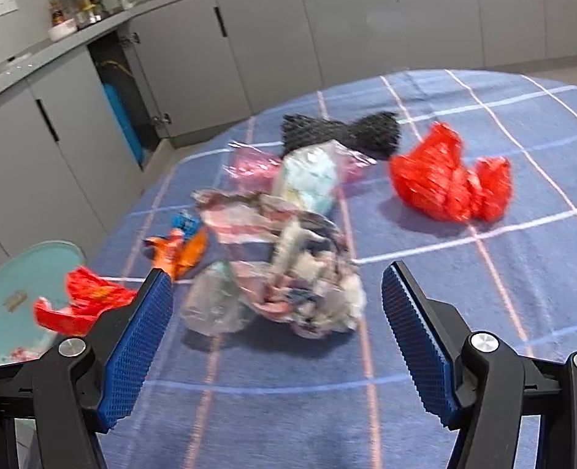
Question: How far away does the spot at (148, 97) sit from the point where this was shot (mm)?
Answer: About 1718 mm.

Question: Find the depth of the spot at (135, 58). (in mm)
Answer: About 1578 mm.

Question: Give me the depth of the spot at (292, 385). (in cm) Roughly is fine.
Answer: I'd estimate 20 cm.

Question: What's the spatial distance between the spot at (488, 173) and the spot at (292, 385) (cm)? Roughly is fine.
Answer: My estimate is 19 cm.

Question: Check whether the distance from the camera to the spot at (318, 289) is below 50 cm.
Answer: Yes.

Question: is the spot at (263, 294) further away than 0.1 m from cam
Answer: Yes.

